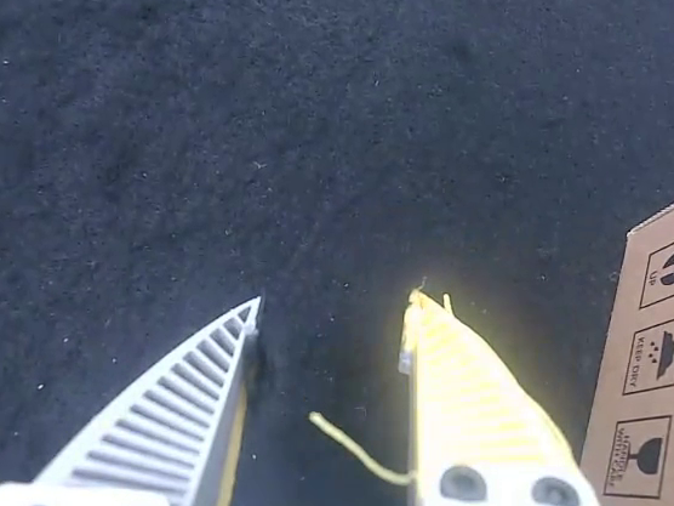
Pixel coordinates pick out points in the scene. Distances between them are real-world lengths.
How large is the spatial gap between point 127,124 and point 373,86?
0.09 meters

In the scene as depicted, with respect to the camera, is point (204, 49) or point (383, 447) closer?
point (383, 447)

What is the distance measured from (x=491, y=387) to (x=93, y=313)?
112 millimetres

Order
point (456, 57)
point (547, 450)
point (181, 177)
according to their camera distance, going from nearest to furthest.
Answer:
point (547, 450) < point (181, 177) < point (456, 57)

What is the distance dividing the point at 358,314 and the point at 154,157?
83 mm

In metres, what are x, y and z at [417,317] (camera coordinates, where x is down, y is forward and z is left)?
(0.015, 0.133, -0.019)

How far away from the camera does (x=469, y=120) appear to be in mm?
210

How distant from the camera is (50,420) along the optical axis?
5.75 inches

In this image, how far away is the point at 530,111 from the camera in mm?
218

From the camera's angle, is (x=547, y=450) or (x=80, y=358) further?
(x=80, y=358)

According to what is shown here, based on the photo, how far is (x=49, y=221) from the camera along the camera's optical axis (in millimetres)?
164

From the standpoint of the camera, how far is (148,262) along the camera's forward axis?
0.17 metres

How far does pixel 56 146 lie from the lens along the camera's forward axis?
0.17 meters

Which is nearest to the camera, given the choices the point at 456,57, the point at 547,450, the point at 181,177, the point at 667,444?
the point at 547,450

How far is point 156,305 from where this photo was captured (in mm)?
162

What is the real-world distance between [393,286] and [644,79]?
15.4 centimetres

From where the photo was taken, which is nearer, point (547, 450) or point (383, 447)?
point (547, 450)

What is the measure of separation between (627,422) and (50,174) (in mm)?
186

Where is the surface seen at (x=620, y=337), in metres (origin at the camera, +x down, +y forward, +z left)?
(0.028, 0.183, -0.092)

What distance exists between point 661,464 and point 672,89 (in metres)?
0.17

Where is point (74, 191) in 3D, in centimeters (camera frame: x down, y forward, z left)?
(-1.9, 16.9, 8.1)

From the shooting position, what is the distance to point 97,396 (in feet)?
0.49

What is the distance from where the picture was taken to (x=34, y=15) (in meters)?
0.19
